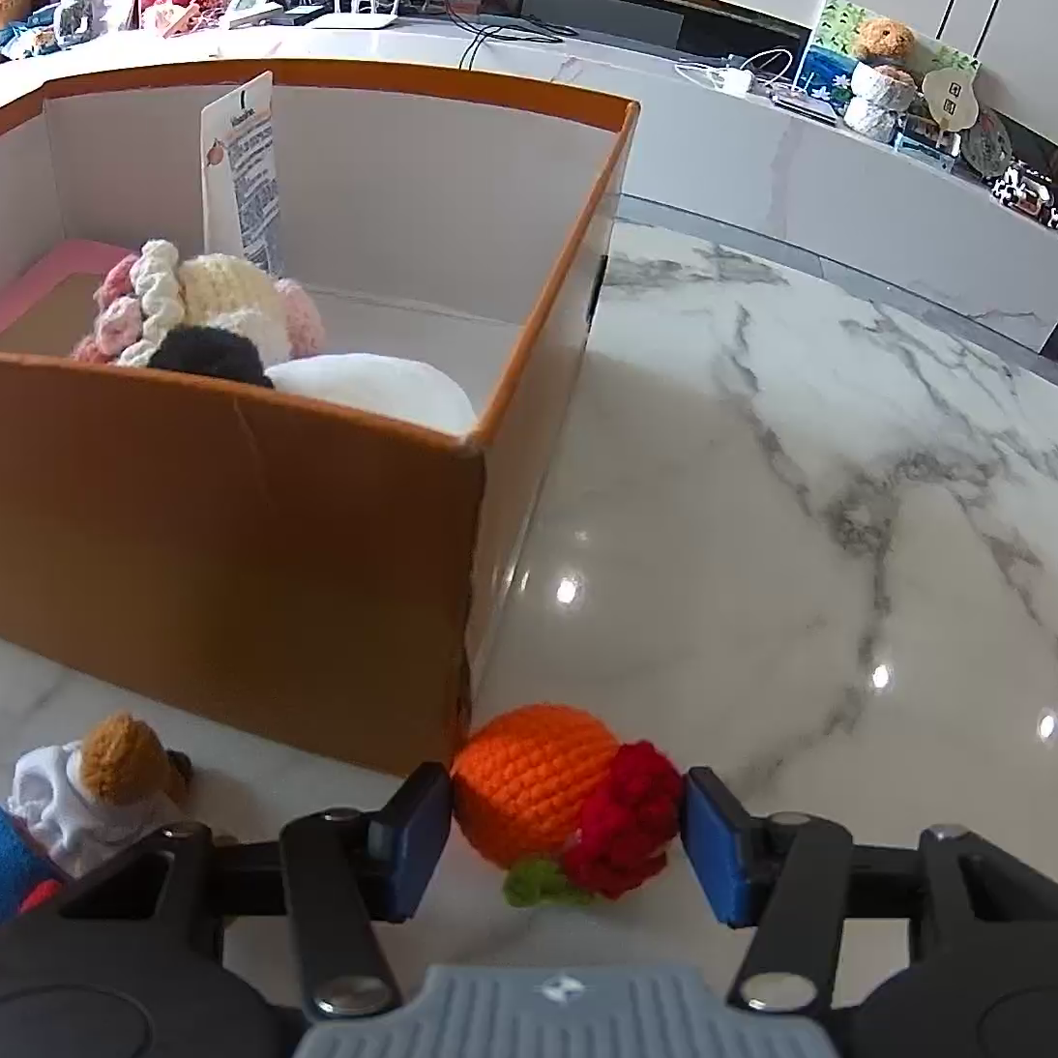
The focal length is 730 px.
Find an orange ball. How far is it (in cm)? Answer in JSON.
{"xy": [523, 775], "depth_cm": 13.5}
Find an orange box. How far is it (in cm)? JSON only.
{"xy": [281, 566], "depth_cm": 11.8}
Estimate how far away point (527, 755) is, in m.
0.137
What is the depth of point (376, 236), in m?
0.277
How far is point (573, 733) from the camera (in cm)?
14.2
